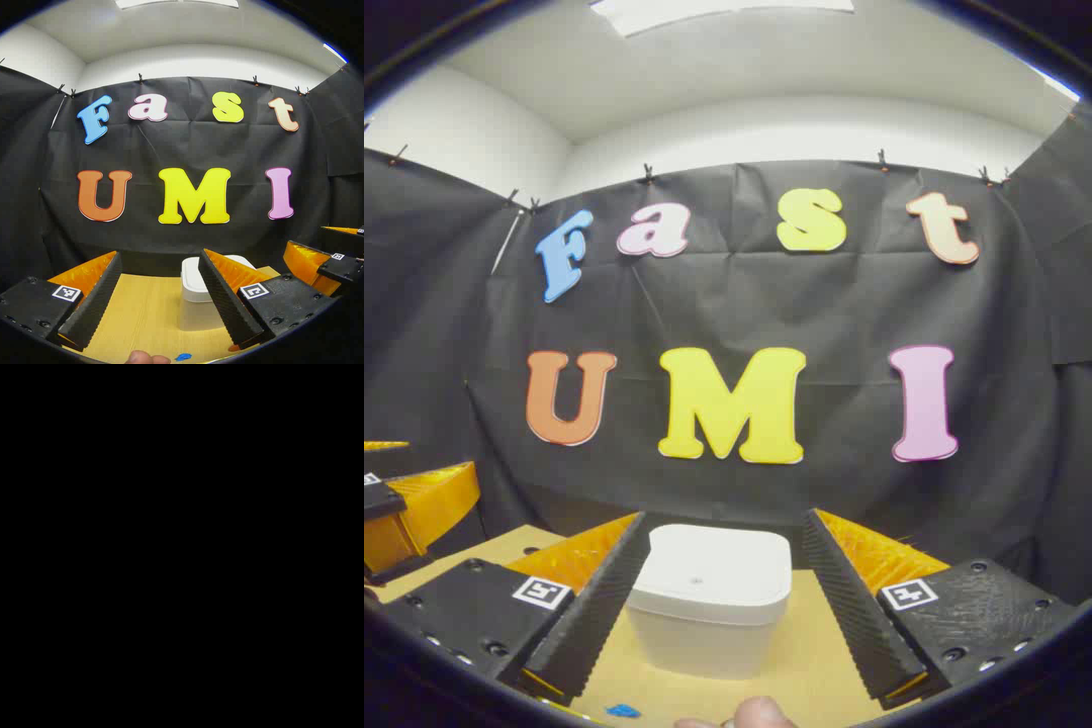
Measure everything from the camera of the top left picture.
1. Please tell me the depth of the spot at (132, 195) as seen from the camera.
About 72.3cm.
2. what depth is the spot at (174, 194) at
About 73.0cm.
3. Estimate how far the spot at (258, 79) lies from the spot at (174, 194) in the physical scene.
About 116.5cm.
4. Which has the larger depth value, the spot at (258, 100) or the spot at (191, 182)?
The spot at (258, 100).
5. Less than 200cm between the lens and the spot at (81, 152)? (yes/no)
Yes.
6. Compute the depth of the spot at (258, 79) in camera coordinates.
About 90.4cm.
7. Looking at this photo, what's the depth of the spot at (40, 257)?
About 51.0cm.
8. how far away is the spot at (40, 257) from the spot at (191, 182)
About 93.3cm.
